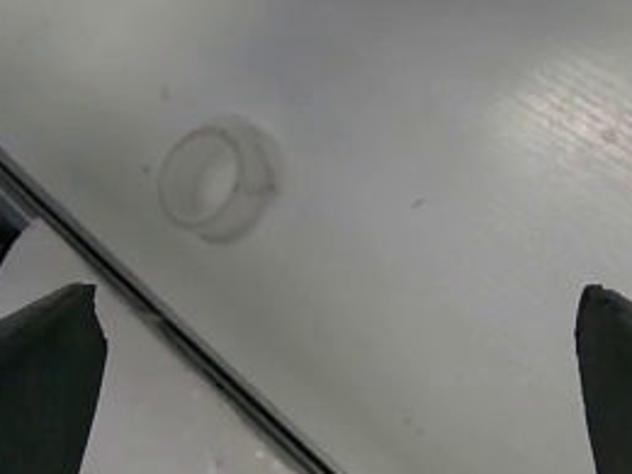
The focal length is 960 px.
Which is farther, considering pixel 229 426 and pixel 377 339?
pixel 229 426

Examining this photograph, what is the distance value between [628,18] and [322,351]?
18.4 cm

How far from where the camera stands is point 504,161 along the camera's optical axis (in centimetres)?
37.2

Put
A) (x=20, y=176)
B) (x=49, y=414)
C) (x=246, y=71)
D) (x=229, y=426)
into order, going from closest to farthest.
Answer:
1. (x=49, y=414)
2. (x=229, y=426)
3. (x=246, y=71)
4. (x=20, y=176)

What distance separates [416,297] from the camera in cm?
38.7

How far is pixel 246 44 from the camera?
0.462 m

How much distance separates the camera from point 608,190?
346 millimetres

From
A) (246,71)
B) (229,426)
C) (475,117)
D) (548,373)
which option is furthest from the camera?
(246,71)

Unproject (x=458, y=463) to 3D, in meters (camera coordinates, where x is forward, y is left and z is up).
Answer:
(0.365, -0.054, -0.086)

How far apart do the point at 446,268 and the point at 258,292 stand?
0.308 feet

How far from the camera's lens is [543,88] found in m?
0.367

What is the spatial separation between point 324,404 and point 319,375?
1.2cm

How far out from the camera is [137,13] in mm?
511

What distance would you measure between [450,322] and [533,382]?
42mm

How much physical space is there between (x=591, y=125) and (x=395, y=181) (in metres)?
0.087

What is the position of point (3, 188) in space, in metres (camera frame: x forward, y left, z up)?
(0.541, 0.173, 0.028)

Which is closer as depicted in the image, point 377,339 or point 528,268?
point 528,268

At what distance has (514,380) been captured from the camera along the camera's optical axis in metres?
0.357

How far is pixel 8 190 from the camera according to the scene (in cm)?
54.1

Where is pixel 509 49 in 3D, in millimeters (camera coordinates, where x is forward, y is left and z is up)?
(379, -78, 76)

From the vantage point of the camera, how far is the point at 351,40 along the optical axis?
42.5 centimetres

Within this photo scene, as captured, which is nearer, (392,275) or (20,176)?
(392,275)

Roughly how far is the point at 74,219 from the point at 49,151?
1.83 inches
